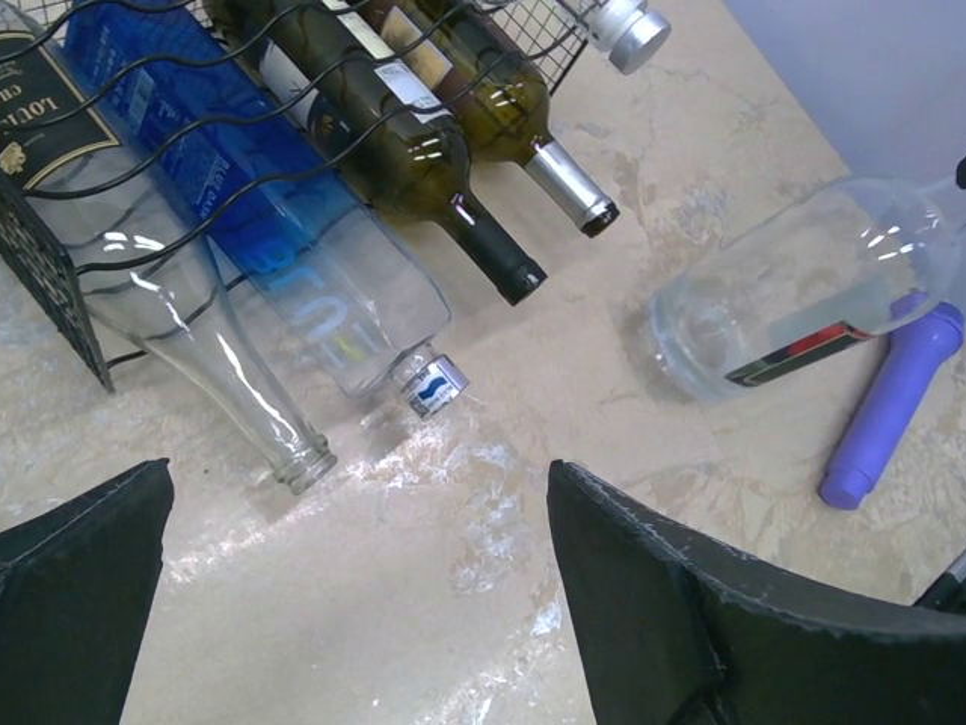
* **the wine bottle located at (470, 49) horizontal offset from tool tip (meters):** 0.06 to the right
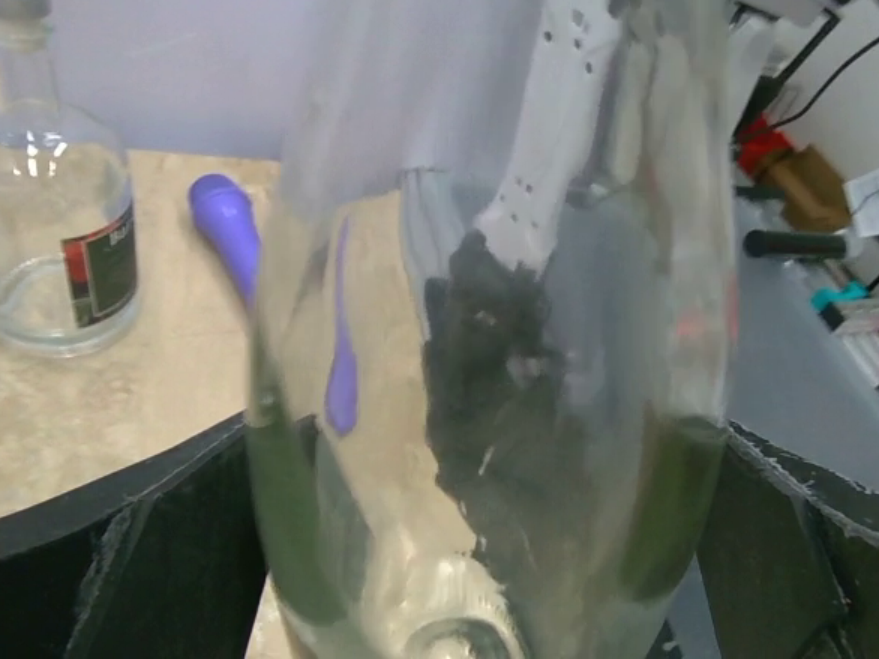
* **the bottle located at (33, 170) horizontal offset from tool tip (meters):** 0.26 to the left
